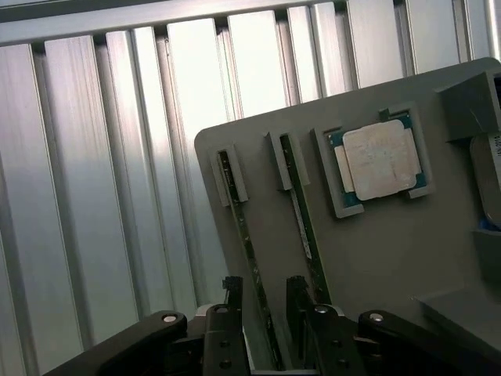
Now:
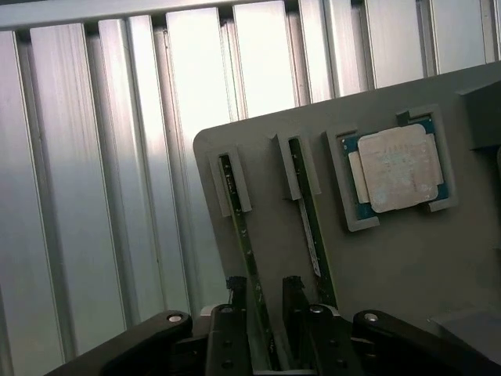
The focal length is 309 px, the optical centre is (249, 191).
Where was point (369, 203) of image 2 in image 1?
[354, 192]
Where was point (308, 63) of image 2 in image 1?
[297, 66]
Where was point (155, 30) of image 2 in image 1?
[157, 39]
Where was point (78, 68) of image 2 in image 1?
[88, 76]
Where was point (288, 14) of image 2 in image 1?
[278, 22]
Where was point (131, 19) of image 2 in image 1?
[135, 30]
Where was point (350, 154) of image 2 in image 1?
[336, 148]
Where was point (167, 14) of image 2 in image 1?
[168, 25]
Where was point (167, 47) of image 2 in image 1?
[168, 54]
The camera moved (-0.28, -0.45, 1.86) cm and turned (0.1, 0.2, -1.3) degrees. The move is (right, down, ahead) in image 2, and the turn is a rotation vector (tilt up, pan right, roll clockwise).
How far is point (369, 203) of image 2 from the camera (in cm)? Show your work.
Same point in image 1: (354, 192)
Lens distortion: small
With the camera's turn undone = (354, 192) rotated by (-0.1, -0.2, 1.3) degrees = (353, 195)
Disparity in x = 353 - 369 = -16 px
Pixels from centre = 353 - 249 = 104 px
Depth = (focal length × move right - pixels from centre × move ahead) / disparity = (309 × (-0.28) - 104 × 1.86) / (-16) = (-86.52 - 193.44) / (-16) = -279.96 / (-16) = 17.5 cm
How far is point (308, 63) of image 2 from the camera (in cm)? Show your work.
Same point in image 1: (297, 66)
Lens distortion: small
With the camera's turn undone = (297, 66) rotated by (-0.1, -0.2, 1.3) degrees = (299, 68)
Disparity in x = 299 - 308 = -9 px, too small to triangulate
Depth ≈ 18.7 cm
